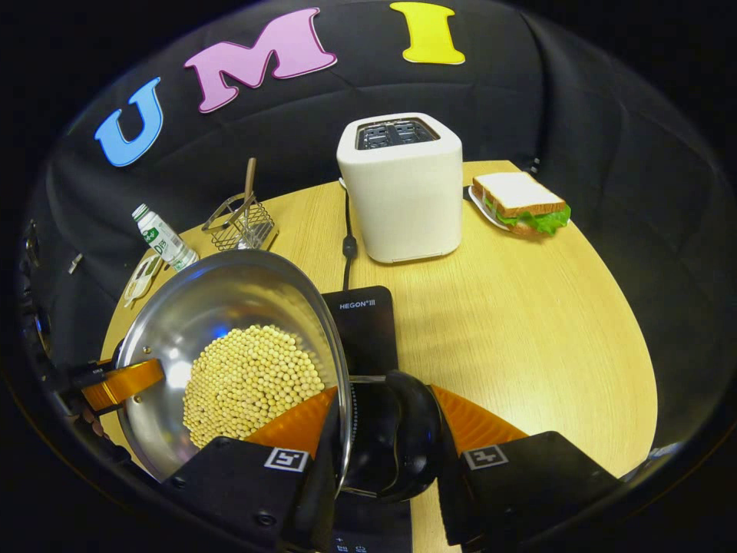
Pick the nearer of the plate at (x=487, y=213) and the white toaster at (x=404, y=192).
That's the white toaster.
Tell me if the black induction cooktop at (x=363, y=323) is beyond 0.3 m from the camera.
nope
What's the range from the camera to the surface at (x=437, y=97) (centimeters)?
Roughly 45.5 cm from the viewpoint.
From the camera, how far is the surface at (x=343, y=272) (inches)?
Somewhere near 13.2 in.
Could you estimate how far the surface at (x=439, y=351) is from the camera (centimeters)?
Its depth is about 22.3 cm.
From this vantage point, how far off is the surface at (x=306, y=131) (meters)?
About 0.527 m.
